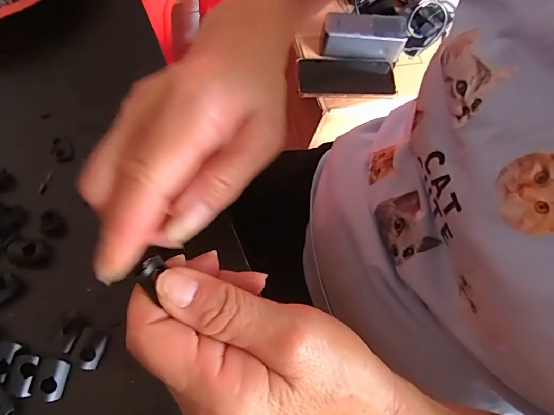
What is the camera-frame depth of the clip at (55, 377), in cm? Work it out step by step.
Edges: (52, 358), (52, 402)
Physical span across the line of sight ≈ 2.3 cm
Span in pixels = 402 - 358 = 44 px
Focal length ≈ 380 px
Distance from the camera = focal length × physical span / span in pixels = 380 × 2.3 / 44 = 19.9 cm
